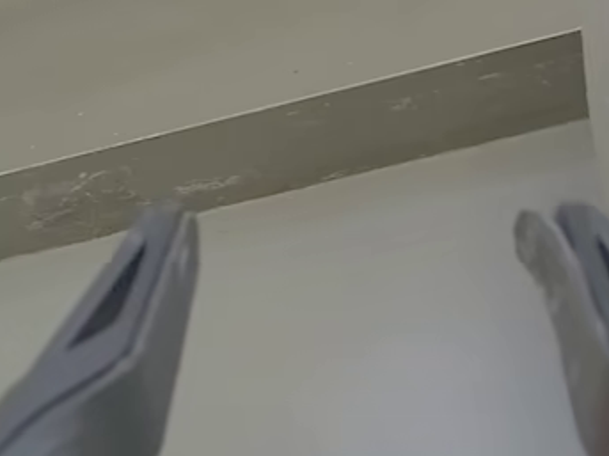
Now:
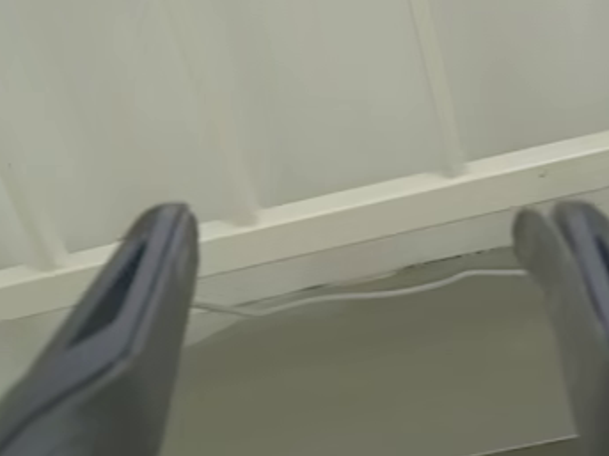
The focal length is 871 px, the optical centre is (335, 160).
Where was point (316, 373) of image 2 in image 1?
[136, 10]
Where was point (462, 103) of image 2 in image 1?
out of view
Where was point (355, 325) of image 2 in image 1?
out of view
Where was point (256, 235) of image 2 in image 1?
out of view
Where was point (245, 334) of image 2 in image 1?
out of view
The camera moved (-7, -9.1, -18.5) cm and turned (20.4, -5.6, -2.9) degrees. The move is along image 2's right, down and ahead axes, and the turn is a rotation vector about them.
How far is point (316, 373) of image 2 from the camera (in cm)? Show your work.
In image 1: (136, 10)
Lens distortion: small
With the camera's turn undone = (136, 10) rotated by (-20.4, 5.6, 2.9) degrees = (224, 316)
Parallax in x = 224 - 316 = -92 px
Pixels from centre = 224 - 335 = -111 px
Depth = (focal length · move right - pixels from centre · move ahead) / parallax = (871 · (-7) - (-111) · (-18.5)) / (-92) = (-6097 - 2053.5) / (-92) = -8150.5 / (-92) = 88.6 cm
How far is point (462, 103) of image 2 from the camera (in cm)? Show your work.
In image 1: out of view, so can't triangulate
Estimated depth ≈ 100.2 cm
